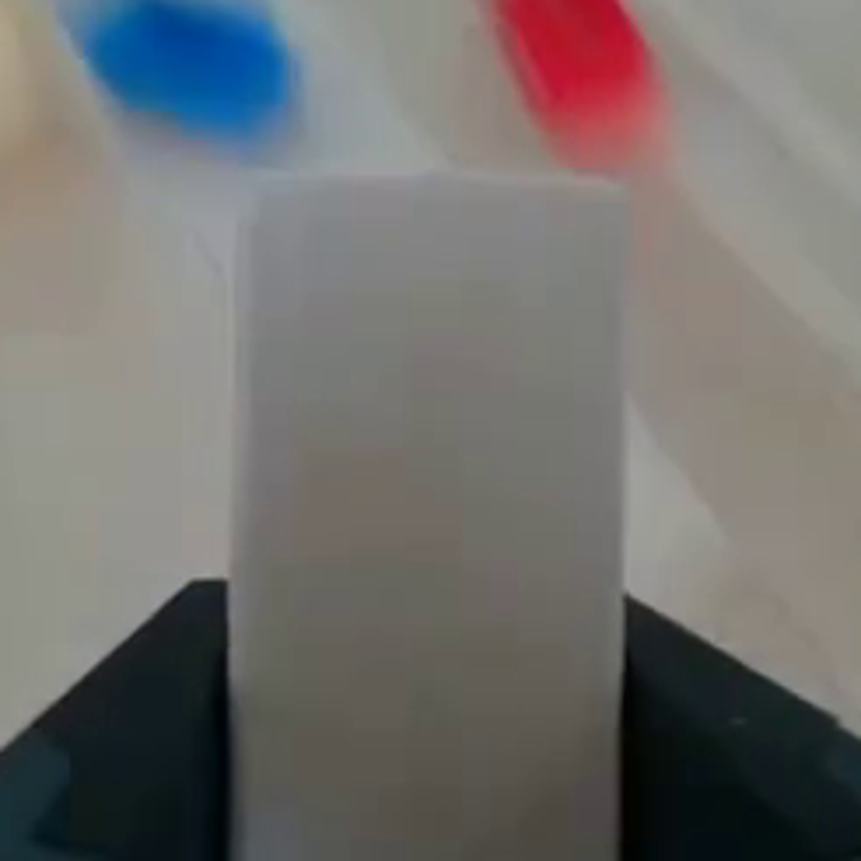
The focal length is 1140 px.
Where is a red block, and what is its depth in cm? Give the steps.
Location: (568, 36)
Opposite edges: (515, 69), (631, 18)
Size in the image = sqrt((631 - 515)**2 + (69 - 18)**2) = 127 px
True size ~ 3.5 cm
Distance = focal length * true size / size in the image = 1140 * 3.5 / 127 = 31.4 cm
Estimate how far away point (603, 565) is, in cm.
8.3
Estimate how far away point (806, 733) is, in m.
0.08
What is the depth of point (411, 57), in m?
0.36
